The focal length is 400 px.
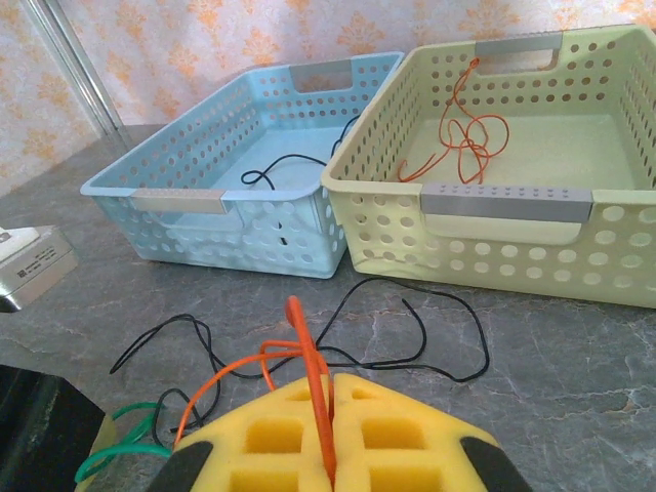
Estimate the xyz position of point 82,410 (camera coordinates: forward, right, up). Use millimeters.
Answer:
(183, -115, -77)

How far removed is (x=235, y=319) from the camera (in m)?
0.288

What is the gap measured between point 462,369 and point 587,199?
10.9 cm

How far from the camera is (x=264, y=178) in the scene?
44.2cm

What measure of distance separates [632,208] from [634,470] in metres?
0.114

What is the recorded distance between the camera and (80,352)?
0.294 m

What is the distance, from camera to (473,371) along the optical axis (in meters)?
0.220

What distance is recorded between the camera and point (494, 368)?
8.62 inches

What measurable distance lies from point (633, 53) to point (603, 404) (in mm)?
326

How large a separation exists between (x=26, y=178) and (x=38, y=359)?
0.464 meters

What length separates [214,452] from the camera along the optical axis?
0.062 meters

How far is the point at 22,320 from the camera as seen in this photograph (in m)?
0.339

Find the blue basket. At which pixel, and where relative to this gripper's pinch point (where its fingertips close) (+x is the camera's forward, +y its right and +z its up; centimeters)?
(174, 194), offset (18.0, -10.8, 6.8)

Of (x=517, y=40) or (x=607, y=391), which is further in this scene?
(x=517, y=40)

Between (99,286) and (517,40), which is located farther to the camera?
(517,40)

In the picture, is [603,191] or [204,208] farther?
[204,208]

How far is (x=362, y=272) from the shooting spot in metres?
0.289

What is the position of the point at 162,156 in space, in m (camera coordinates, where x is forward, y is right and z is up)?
(0.387, -0.165, 0.084)

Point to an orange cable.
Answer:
(304, 349)
